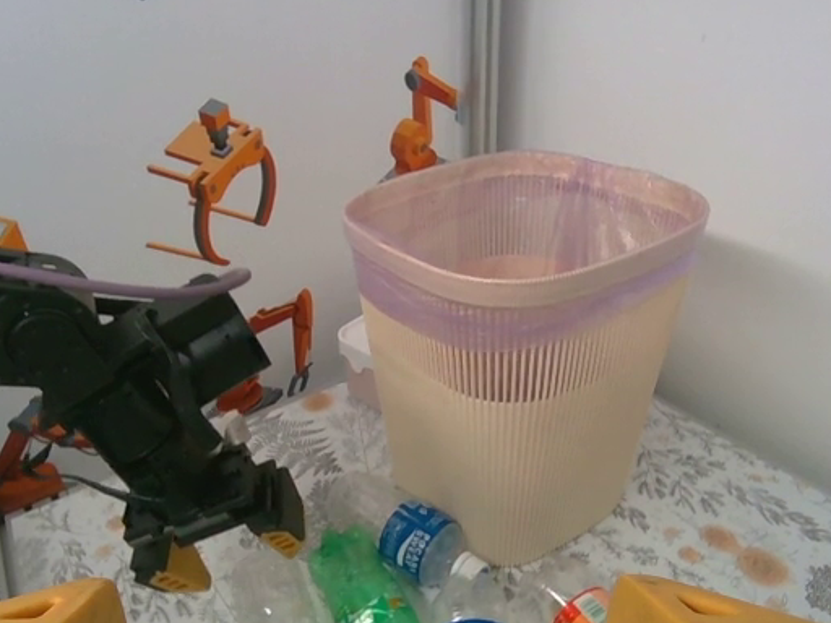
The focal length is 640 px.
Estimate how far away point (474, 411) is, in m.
0.496
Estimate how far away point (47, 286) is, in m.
0.336
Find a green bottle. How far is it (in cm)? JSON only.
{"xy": [377, 620], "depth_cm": 49.3}
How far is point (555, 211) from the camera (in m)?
0.631
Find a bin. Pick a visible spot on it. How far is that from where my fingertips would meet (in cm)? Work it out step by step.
Where the fingertips would meet: pixel (366, 609), depth ~ 9.4 cm
Bin: pixel (539, 438), depth ~ 49.3 cm
Forward = object depth - fingertip depth = 49.3 - 9.4 = 39.9 cm
Right of the fingertips ~ 13.6 cm
Down from the fingertips ~ 1.4 cm
Total distance = sqrt(forward**2 + right**2 + down**2) = sqrt(39.9**2 + 13.6**2 + 1.4**2) = 42.2 cm
